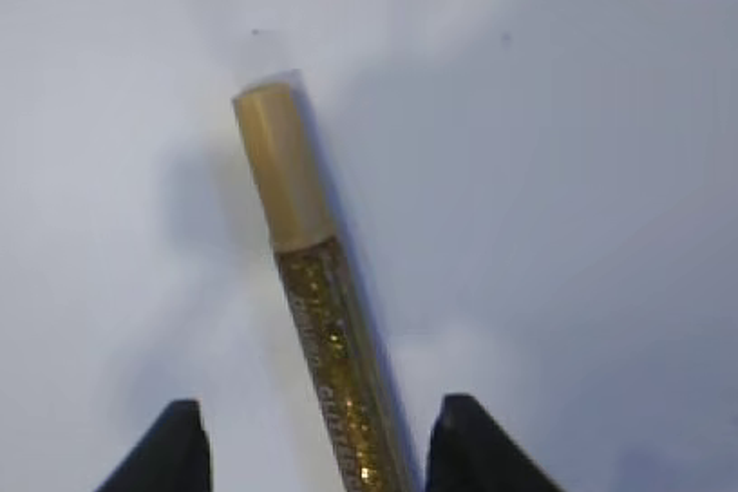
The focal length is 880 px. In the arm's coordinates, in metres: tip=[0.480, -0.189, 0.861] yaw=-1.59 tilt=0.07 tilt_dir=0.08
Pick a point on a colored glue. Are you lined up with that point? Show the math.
Colored glue: pixel (337, 362)
Spot straight below the gripper: (310, 266)
Offset right in the image ≈ 0.005 m
Offset up in the image ≈ -0.021 m
Image right, in the arm's axes = (cos(yaw), sin(yaw)) = (cos(-1.59), sin(-1.59)) = (-0.019, -1.000)
Image up, in the arm's axes = (-sin(yaw), cos(yaw)) = (1.000, -0.019)
Move = offset right * image right + offset up * image up = 0.005 * (-0.019, -1.000) + (-0.021) * (1.000, -0.019) = (-0.021, -0.005) m
Target = tip + move = (0.480, -0.189) + (-0.021, -0.005) = (0.459, -0.194) m
Length of the move = sqrt((-0.021)^2 + (-0.005)^2) = 0.022 m
Lined up (within 0.02 m)? 0.022 >= 0.02, so no
